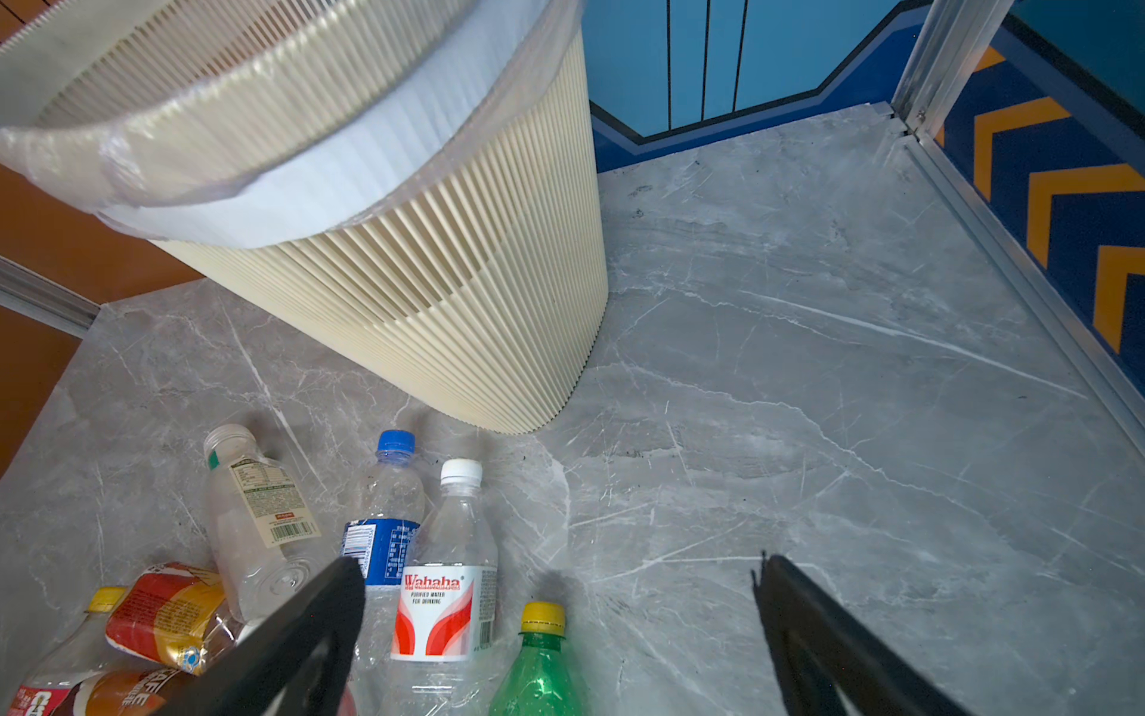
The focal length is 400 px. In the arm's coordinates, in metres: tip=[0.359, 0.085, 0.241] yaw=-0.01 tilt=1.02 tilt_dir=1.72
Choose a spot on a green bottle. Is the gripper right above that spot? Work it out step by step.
Green bottle: pixel (534, 692)
Spot straight below the gripper: (638, 590)
Offset right in the image ~ -0.065 m
Offset up in the image ~ -0.050 m
Image right, in the arm's axes = (cos(yaw), sin(yaw)) = (cos(-0.01), sin(-0.01)) = (1.000, -0.010)
Image up, in the arm's axes = (-sin(yaw), cos(yaw)) = (0.010, 1.000)
Move = offset right * image right + offset up * image up = -0.065 * (1.000, -0.010) + (-0.050) * (0.010, 1.000) = (-0.066, -0.049) m
Target = tip + move = (0.359, 0.085) + (-0.066, -0.049) = (0.293, 0.036) m
Length of the move = sqrt((-0.066)**2 + (-0.049)**2) = 0.082 m
Lined up (within 0.02 m)? 0.082 >= 0.02, so no
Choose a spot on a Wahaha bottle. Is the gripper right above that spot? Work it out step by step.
Wahaha bottle: pixel (443, 627)
Spot straight below the gripper: (638, 590)
Offset right in the image ~ -0.120 m
Offset up in the image ~ -0.018 m
Image right, in the arm's axes = (cos(yaw), sin(yaw)) = (cos(-0.01), sin(-0.01)) = (1.000, -0.010)
Image up, in the arm's axes = (-sin(yaw), cos(yaw)) = (0.010, 1.000)
Move = offset right * image right + offset up * image up = -0.120 * (1.000, -0.010) + (-0.018) * (0.010, 1.000) = (-0.120, -0.017) m
Target = tip + move = (0.359, 0.085) + (-0.120, -0.017) = (0.239, 0.068) m
Length of the move = sqrt((-0.120)**2 + (-0.017)**2) = 0.121 m
Lined up (within 0.02 m)? 0.121 >= 0.02, so no
